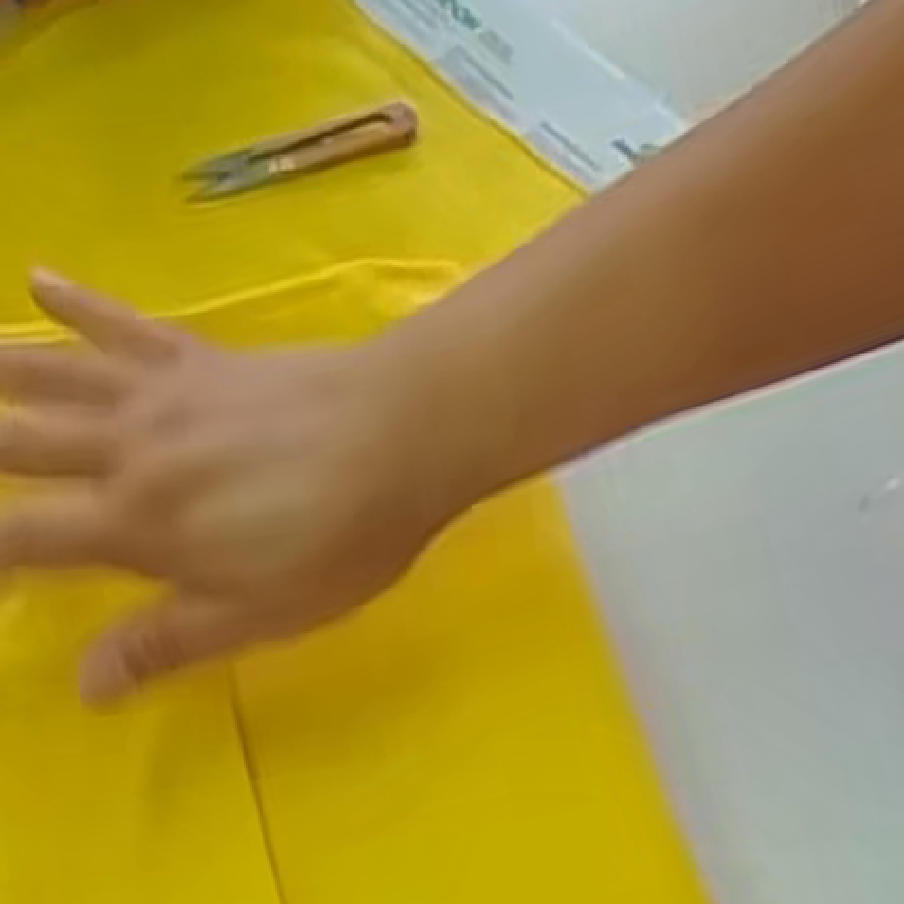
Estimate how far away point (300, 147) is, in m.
0.611
